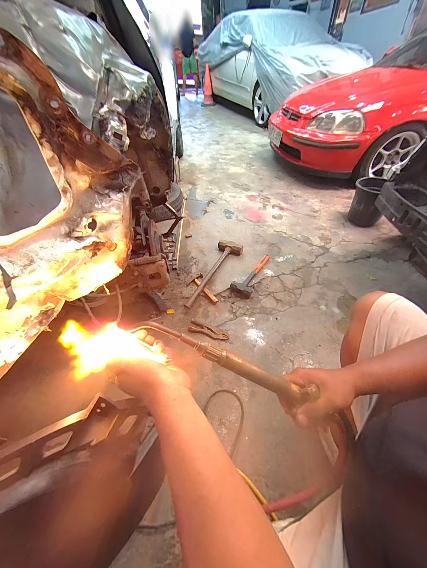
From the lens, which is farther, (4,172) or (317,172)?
(317,172)

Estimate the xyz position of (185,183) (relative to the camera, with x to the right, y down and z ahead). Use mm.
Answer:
(-278, -998, 2079)

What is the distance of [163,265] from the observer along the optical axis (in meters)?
0.789

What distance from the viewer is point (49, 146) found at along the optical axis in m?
0.250

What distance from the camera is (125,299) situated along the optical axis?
1141 millimetres

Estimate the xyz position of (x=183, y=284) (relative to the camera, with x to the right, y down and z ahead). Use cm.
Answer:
(-18.0, 0.1, 124.8)

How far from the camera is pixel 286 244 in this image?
1.475 m

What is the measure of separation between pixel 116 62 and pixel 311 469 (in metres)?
1.159

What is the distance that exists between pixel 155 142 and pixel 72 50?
604mm

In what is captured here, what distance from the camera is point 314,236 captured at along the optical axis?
153.4 centimetres

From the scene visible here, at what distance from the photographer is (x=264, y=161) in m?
2.464

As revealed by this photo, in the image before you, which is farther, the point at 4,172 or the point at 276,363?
the point at 276,363

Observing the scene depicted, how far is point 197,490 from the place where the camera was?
222 mm

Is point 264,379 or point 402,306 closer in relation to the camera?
point 264,379

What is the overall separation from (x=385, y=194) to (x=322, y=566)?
138.0 cm

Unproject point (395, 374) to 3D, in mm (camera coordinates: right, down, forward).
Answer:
(304, 152, 349)

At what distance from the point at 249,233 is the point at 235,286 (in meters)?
0.568

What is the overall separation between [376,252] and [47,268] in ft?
5.681

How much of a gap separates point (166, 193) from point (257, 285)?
713mm

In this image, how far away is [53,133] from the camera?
0.252m

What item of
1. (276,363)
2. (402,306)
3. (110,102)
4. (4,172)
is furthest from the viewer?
(276,363)

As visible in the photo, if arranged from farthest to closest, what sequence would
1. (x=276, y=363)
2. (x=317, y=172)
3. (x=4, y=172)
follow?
(x=317, y=172) → (x=276, y=363) → (x=4, y=172)

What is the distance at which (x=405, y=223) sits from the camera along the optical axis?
3.113 feet
